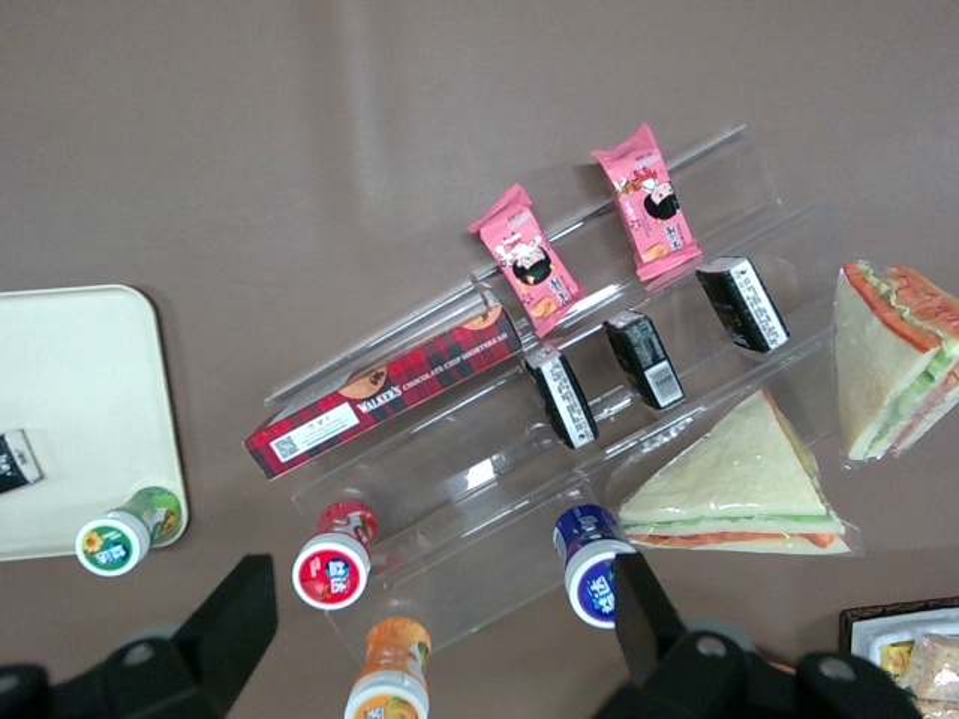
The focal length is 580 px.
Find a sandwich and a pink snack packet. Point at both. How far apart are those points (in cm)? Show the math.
Sandwich: at (896, 322), depth: about 36.1 cm
Pink snack packet: at (664, 243), depth: about 50.4 cm
Gap across the image: about 13.0 cm
Depth gap = 50.4 - 36.1 = 14.3 cm
Total distance = sqrt(gap across the image^2 + depth gap^2) = sqrt(13.0^2 + 14.3^2) = 19.3 cm
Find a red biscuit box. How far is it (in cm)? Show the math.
Position in the image: (324, 418)
Opposite edges: (252, 456), (512, 323)
Apparent size = sqrt((512 - 252)^2 + (456 - 323)^2) = 292 px
Actual size: about 23.9 cm
Distance from the camera = focal length * actual size / apparent size = 580 * 23.9 / 292 = 47.5 cm
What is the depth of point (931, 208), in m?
0.573
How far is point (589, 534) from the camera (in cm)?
40.4
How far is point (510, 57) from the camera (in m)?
0.536
